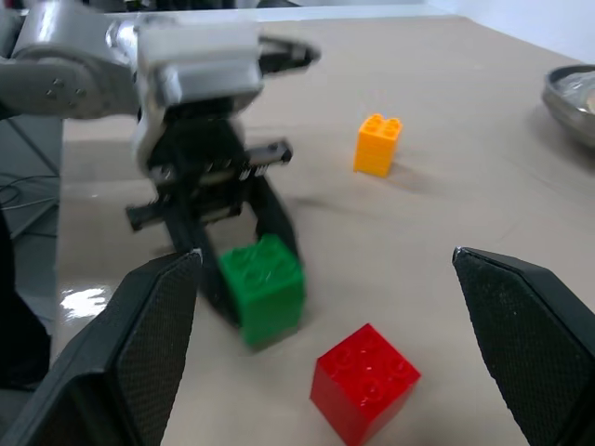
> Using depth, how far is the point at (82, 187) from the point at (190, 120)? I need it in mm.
about 168 millimeters
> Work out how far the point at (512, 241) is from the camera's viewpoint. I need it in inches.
about 9.8 inches
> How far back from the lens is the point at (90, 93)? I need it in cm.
about 20.8 centimeters
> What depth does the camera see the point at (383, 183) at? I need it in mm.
about 297 millimeters
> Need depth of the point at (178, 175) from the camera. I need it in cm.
about 17.5 centimeters
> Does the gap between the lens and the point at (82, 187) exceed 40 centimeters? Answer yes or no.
no
